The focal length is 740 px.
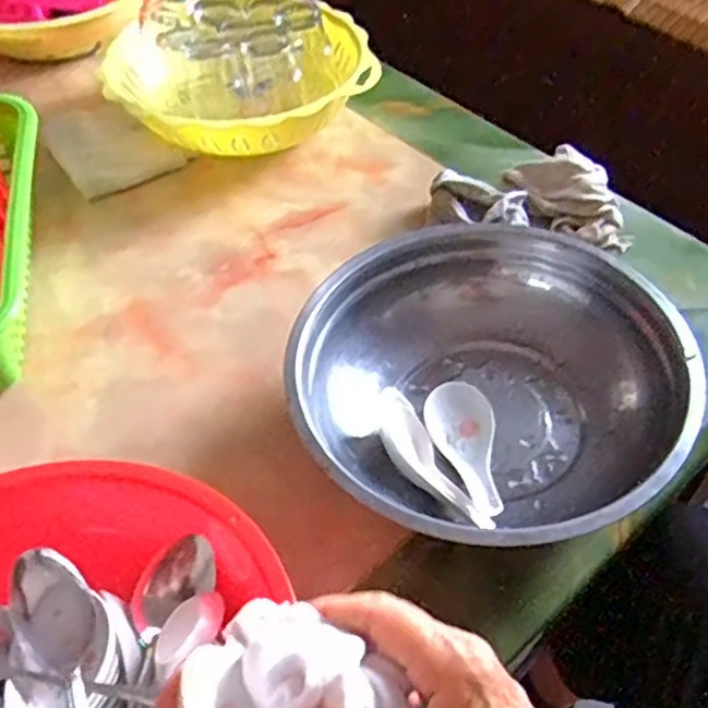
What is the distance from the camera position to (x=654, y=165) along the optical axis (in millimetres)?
1278

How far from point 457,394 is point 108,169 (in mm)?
409

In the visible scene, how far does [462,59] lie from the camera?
143.4cm

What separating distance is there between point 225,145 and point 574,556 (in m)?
0.465

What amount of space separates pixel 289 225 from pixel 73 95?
319mm

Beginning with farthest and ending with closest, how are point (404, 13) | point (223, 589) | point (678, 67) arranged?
point (404, 13) → point (678, 67) → point (223, 589)

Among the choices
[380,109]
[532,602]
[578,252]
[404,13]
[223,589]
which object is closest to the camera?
[223,589]

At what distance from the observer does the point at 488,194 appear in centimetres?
64.6

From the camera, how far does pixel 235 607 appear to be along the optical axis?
0.392 meters

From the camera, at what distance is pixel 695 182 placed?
1218 mm

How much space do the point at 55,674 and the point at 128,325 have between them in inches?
11.71

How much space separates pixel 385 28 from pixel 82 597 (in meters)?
1.405

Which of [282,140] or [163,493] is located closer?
[163,493]

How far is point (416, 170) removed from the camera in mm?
709

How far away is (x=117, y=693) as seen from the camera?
14.29 inches

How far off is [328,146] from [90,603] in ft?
1.625

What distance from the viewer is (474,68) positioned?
55.87 inches

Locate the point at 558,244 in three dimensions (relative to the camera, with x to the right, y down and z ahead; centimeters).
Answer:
(15.1, -8.0, 54.0)

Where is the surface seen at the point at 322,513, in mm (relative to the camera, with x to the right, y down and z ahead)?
(-20, 107, 490)

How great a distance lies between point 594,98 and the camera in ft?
4.030

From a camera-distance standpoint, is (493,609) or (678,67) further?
(678,67)

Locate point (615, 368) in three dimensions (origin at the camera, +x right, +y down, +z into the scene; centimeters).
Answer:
(18.6, 1.0, 50.7)

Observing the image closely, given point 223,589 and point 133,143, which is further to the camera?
point 133,143
